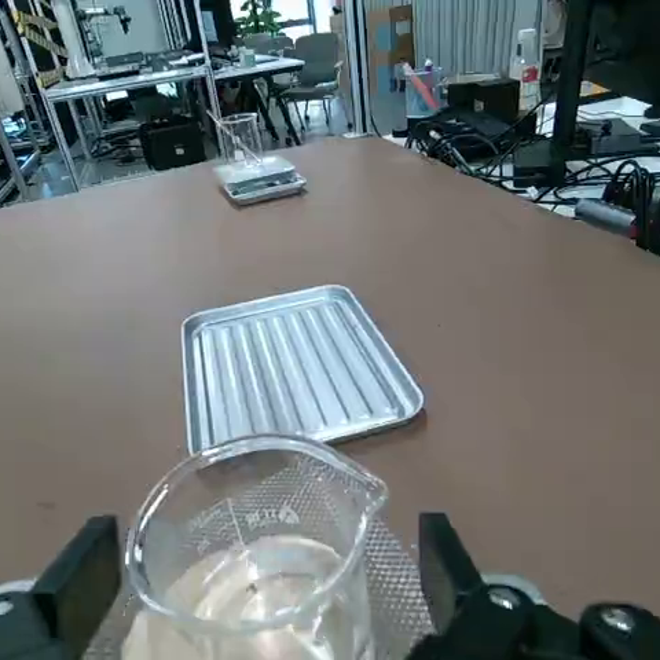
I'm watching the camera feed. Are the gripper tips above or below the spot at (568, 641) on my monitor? Above.
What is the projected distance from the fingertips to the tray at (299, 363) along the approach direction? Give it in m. Approximately 0.364 m.
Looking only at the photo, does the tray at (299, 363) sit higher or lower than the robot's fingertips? Higher.
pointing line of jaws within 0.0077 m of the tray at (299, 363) No.
